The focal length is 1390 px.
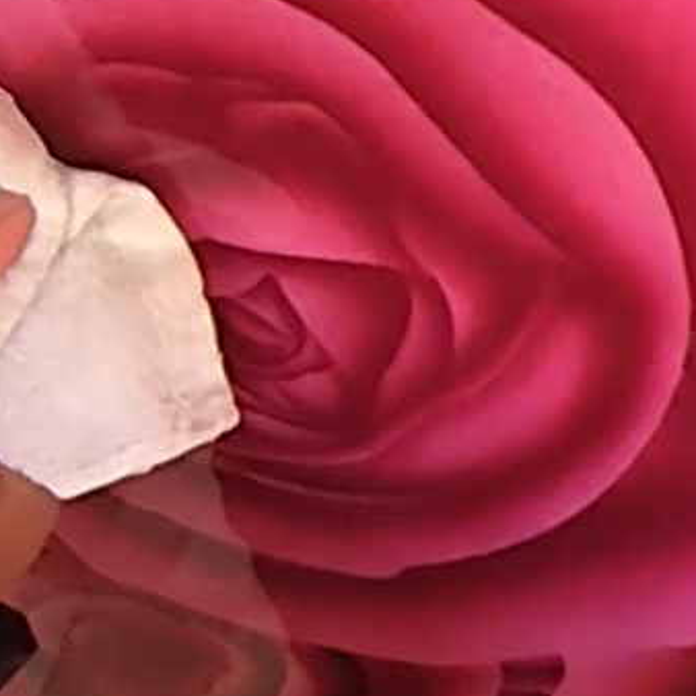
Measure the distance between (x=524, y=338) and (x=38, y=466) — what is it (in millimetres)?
136

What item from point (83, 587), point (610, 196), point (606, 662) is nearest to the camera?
point (610, 196)

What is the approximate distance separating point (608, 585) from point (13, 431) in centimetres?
21.0

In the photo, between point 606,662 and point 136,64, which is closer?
point 136,64

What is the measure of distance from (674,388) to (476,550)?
0.112m

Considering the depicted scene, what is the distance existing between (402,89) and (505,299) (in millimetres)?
71

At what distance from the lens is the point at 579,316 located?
14.67 inches

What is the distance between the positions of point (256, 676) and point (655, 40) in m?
0.351

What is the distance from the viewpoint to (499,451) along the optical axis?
425mm

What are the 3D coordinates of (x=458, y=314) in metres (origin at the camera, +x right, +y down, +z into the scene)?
(0.030, -0.009, 0.380)

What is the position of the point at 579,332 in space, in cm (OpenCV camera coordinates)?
(6.3, -0.4, 37.7)

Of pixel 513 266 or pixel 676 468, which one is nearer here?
pixel 513 266

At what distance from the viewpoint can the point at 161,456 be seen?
1.202 ft

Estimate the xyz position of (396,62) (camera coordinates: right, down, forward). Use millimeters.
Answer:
(11, -67, 324)

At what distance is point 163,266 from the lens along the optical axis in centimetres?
36.9

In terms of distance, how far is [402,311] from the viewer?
0.388 meters

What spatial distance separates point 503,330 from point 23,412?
13.1 cm

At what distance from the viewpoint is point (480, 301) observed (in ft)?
1.232

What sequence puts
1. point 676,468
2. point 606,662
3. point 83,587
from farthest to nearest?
point 83,587, point 606,662, point 676,468

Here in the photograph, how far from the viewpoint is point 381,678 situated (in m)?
0.549

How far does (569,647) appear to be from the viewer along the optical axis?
0.501 meters

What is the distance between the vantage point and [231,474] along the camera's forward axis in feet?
1.523
